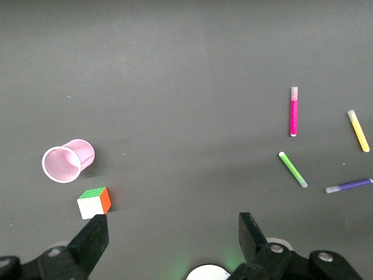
Under 1000 millimeters from the camera, the surface at (x=47, y=114)?
yep

What's the range from the camera to the surface at (x=69, y=153)? Use mm. Just the number.
599

Distance from camera to the surface at (x=109, y=134): does it exceed 810 millimeters?
nope

What's the z-distance of the pink marker at (x=294, y=111) from the camera? Use mm. Just the number.
597

Give me the range from the camera to the surface at (x=193, y=241). Use mm. Just the number.
695

